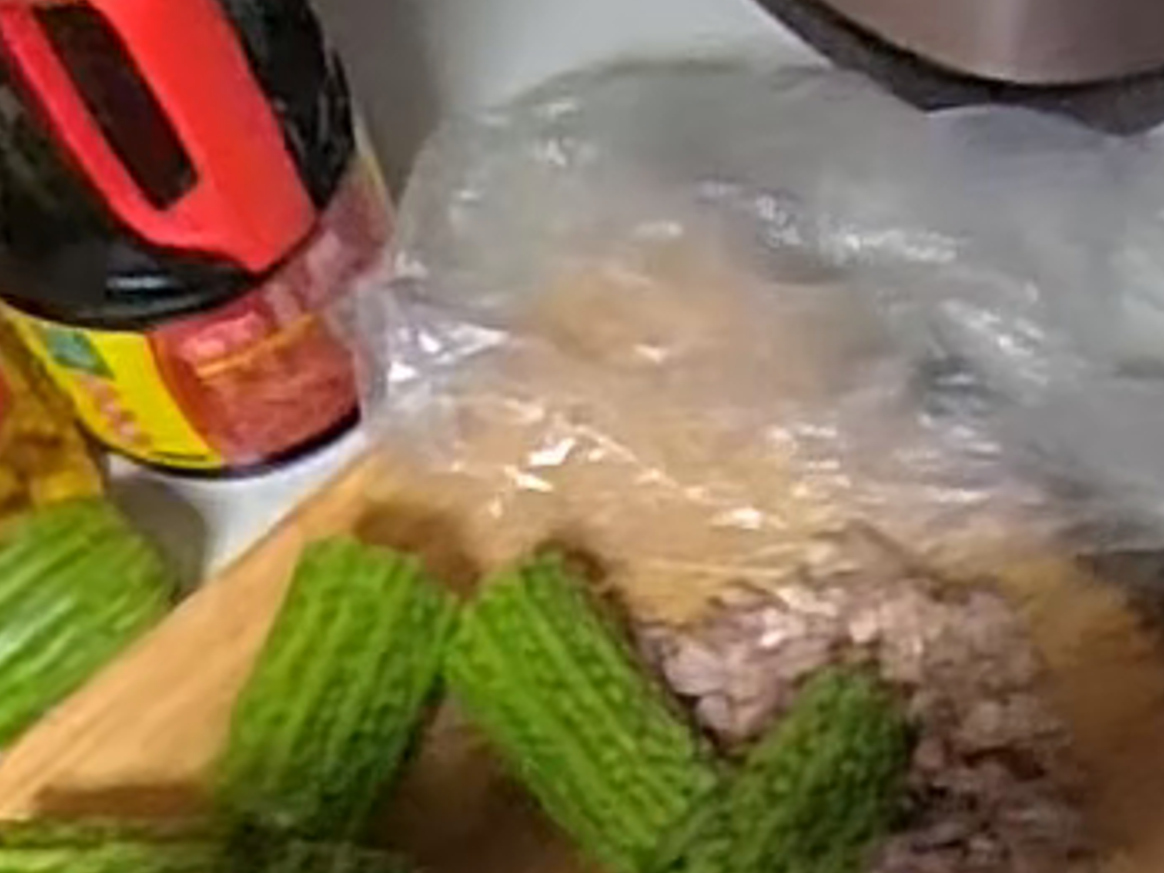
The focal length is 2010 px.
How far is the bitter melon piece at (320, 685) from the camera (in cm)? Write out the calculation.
Opposite edges: (403, 550), (281, 832)
True size ≈ 7.3 cm
Size in the image = √((403 − 281)² + (832 − 550)²) = 307 px
Depth = focal length × true size / size in the image = 2010 × 7.3 / 307 = 47.8 cm
